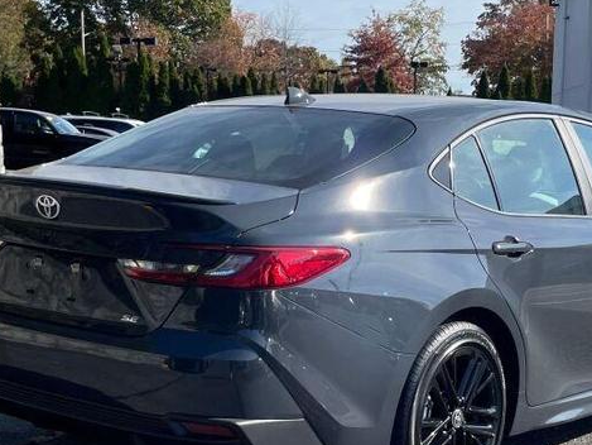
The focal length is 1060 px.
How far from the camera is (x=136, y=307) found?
11.1 ft

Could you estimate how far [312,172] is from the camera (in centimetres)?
378

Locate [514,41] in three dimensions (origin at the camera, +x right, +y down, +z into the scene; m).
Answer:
(12.71, -10.54, 61.28)

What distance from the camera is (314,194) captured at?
3.59 metres

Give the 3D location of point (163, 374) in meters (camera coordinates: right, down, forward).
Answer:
(-0.41, 0.47, 3.29)

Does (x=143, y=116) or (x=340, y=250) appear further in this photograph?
(x=143, y=116)

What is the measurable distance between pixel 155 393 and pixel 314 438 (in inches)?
20.8

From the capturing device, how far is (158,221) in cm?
338

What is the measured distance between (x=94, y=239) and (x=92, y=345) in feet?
1.13

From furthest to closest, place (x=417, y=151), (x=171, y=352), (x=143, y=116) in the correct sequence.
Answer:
(x=143, y=116) > (x=417, y=151) > (x=171, y=352)

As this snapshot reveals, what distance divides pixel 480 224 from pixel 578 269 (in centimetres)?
66

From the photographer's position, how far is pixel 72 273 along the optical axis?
353 cm

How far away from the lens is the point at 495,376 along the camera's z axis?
4021 millimetres

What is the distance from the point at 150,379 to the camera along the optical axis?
10.9ft

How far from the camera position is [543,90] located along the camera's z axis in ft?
157

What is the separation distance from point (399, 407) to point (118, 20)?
230 ft

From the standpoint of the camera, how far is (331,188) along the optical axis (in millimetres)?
3646

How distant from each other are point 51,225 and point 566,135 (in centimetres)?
243

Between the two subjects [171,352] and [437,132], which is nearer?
[171,352]

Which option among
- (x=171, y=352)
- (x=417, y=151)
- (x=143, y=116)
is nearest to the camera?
(x=171, y=352)

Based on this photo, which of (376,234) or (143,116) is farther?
(143,116)

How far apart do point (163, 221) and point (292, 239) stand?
1.35 feet

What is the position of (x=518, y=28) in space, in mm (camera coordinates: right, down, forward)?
(12989, -11326, 61570)
